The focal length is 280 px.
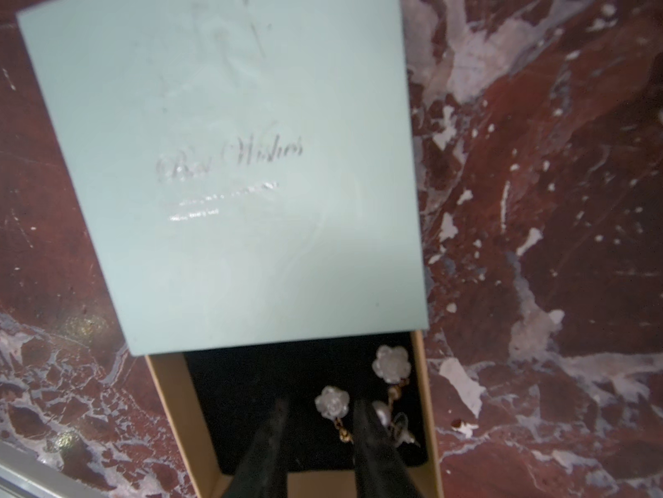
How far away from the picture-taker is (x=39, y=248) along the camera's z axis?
124 mm

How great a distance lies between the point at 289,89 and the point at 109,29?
0.047 meters

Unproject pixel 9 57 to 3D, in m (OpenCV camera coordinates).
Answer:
(-0.129, -0.072, 0.106)

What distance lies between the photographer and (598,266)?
0.103 metres

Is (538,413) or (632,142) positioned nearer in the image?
(632,142)

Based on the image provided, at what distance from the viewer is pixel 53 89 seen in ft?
0.232

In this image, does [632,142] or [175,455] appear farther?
[175,455]

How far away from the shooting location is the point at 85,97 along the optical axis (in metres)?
0.070

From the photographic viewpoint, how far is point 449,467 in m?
0.127

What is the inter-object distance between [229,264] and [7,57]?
0.131 m

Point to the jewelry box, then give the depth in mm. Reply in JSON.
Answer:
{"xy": [223, 173], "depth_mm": 71}

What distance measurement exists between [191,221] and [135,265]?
0.90 inches

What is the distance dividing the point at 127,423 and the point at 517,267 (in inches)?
7.65

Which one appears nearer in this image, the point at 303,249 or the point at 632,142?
the point at 303,249

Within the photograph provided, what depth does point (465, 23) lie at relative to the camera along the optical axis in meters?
0.091

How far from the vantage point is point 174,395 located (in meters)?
0.098

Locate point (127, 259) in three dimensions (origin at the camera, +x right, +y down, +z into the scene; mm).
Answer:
(-60, 3, 79)

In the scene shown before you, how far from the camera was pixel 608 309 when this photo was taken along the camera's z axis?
0.106m
